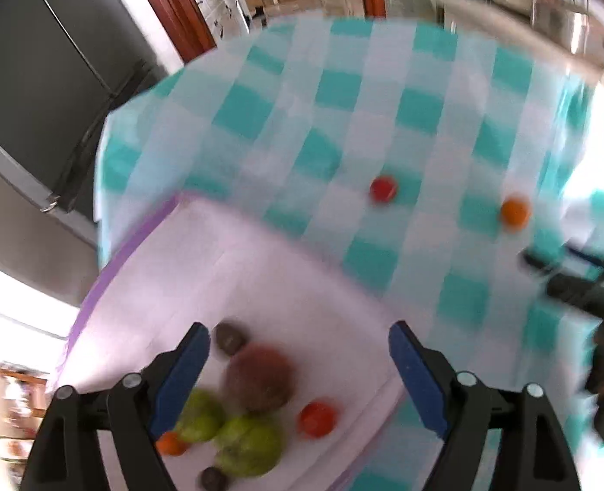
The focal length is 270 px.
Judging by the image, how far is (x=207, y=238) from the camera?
279 millimetres

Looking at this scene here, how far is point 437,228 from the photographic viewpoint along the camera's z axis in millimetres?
277

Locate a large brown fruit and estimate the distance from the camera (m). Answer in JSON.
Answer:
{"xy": [260, 380], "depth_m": 0.186}

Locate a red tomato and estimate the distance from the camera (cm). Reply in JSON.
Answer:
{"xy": [317, 419], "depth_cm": 19.3}

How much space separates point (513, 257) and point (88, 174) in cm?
74.2

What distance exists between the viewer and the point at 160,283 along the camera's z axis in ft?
0.85

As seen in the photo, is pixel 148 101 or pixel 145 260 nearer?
pixel 148 101

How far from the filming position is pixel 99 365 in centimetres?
22.0

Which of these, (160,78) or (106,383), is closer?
(106,383)

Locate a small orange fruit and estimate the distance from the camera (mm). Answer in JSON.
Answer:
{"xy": [172, 444], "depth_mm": 192}

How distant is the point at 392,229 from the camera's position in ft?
0.95

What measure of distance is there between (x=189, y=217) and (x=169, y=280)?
0.08 m

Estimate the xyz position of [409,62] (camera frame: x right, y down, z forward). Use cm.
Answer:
(13.5, -23.1, 25.8)

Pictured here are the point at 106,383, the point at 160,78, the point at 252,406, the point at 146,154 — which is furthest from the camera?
the point at 160,78

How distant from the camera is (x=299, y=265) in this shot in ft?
0.64

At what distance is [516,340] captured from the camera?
198 mm

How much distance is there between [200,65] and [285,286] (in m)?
0.26

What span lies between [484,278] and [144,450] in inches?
12.11

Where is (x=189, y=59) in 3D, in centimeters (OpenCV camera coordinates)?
(-44.0, -74.1, 80.0)

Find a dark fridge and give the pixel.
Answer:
(33,92)

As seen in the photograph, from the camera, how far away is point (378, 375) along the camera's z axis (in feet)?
0.72
